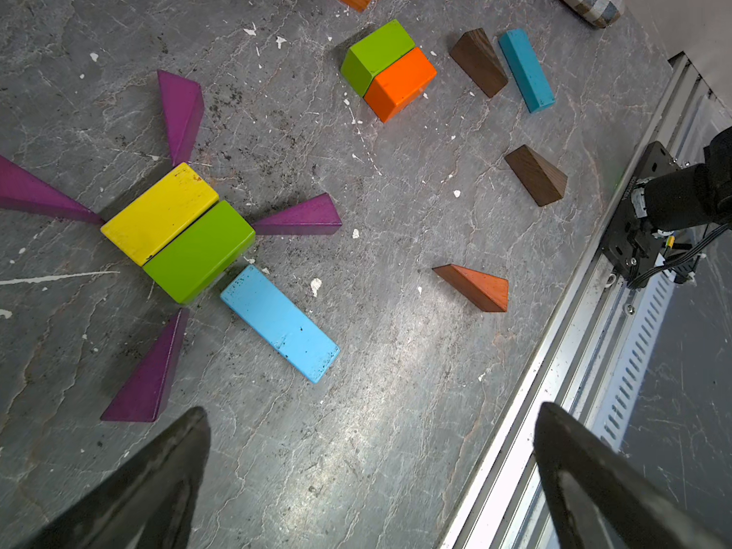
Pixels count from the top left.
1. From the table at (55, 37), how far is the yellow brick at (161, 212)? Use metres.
approximately 0.144 m
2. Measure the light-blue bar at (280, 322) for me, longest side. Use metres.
approximately 0.086 m
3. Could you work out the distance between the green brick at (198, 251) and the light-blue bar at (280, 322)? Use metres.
approximately 0.067 m
